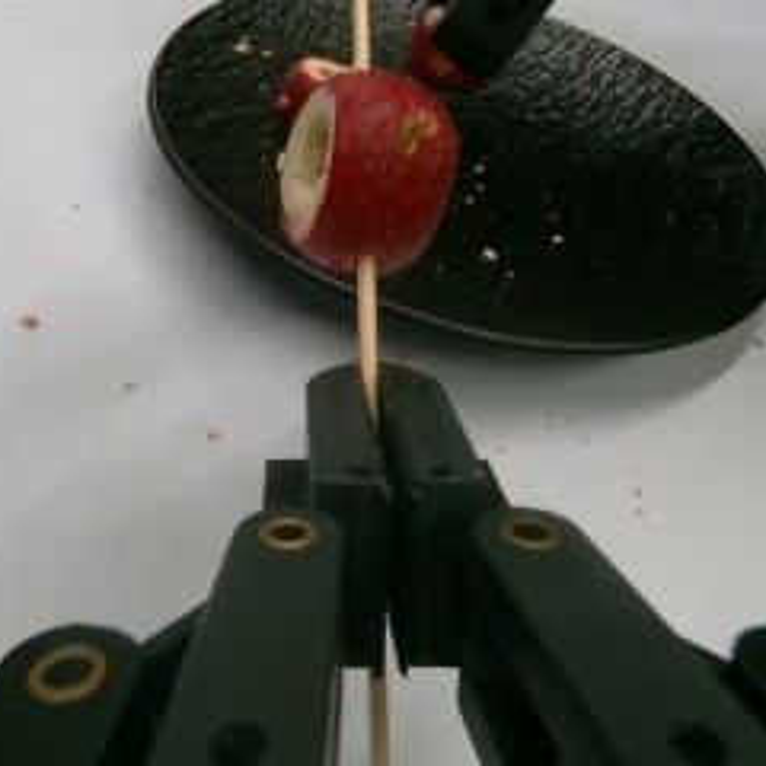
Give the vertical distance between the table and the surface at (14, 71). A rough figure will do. 0.00 m
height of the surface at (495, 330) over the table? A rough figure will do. 0.02 m
